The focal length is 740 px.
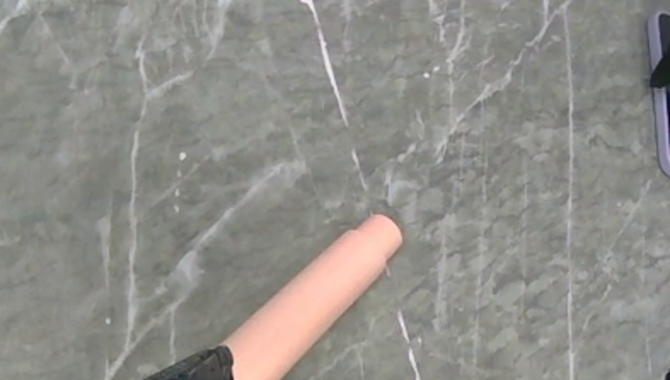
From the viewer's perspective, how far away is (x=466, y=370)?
0.440 meters

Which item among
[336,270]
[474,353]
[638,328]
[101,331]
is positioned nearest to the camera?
[101,331]

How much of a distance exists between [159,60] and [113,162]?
6.5 cm

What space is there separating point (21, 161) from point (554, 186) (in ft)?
1.083

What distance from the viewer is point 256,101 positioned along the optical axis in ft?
1.451

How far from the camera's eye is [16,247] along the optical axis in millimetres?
369

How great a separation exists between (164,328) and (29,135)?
11.1cm

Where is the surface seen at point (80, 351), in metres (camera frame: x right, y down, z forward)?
(-0.117, 0.077, 0.363)

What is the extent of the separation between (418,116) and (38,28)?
215 mm

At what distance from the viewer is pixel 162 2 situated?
439 millimetres

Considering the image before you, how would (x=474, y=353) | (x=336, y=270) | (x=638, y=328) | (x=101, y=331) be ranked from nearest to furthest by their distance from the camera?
(x=101, y=331)
(x=336, y=270)
(x=474, y=353)
(x=638, y=328)

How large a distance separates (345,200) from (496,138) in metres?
0.129

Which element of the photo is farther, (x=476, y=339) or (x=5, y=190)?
(x=476, y=339)

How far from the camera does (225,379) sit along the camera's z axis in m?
0.151

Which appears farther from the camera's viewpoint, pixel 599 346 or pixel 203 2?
pixel 599 346

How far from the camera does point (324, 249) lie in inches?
16.89

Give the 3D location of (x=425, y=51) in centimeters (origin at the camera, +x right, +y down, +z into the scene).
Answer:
(6.2, -9.2, 50.5)

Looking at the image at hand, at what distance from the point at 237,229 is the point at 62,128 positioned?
0.314 feet

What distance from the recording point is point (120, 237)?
1.275ft

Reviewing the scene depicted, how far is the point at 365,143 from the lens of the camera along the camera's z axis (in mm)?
462

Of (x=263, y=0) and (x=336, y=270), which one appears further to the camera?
(x=263, y=0)

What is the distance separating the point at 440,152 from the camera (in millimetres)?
484

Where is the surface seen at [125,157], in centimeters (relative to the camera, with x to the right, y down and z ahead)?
(-10.3, -1.5, 40.3)
